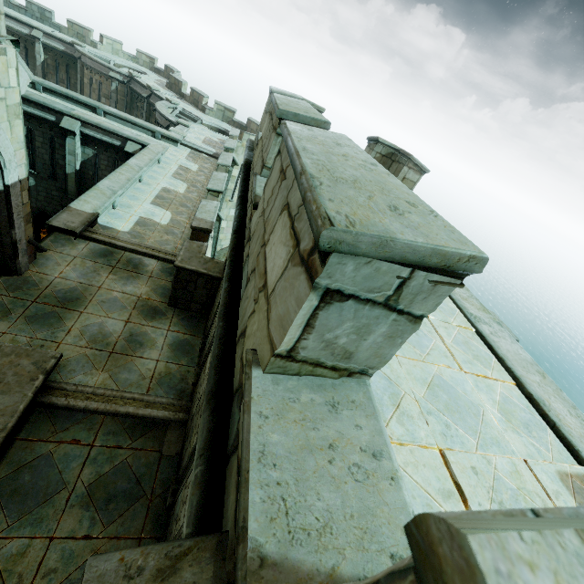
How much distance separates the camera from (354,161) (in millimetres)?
1853

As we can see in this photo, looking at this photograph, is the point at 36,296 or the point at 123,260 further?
the point at 123,260

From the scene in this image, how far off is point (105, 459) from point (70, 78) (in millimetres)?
41519

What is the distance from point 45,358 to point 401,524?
6.61 meters

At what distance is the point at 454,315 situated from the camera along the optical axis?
415 cm

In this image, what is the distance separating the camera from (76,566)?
412 cm

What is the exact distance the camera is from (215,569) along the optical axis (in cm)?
106

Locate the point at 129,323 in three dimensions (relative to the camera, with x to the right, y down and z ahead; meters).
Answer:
(-4.12, 0.80, 7.39)

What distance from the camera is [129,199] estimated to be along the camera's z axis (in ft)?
40.3

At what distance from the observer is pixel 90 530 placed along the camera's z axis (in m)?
4.44

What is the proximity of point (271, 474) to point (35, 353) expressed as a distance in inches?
251

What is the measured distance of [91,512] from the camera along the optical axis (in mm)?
4590

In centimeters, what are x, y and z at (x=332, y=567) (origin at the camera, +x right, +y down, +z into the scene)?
(12, 84, 89)

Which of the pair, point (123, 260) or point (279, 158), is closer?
point (279, 158)

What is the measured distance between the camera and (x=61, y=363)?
6012 mm

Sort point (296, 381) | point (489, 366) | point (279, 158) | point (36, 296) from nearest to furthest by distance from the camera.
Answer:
1. point (296, 381)
2. point (279, 158)
3. point (489, 366)
4. point (36, 296)

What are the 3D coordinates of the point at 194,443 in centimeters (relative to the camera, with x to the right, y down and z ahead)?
(-141, 220, 423)

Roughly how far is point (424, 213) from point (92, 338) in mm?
7594

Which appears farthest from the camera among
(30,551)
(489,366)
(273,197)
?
(30,551)

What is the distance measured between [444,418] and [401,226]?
6.75ft

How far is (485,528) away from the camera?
341 mm

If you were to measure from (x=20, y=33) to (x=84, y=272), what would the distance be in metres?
37.9

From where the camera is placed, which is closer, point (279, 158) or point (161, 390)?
point (279, 158)
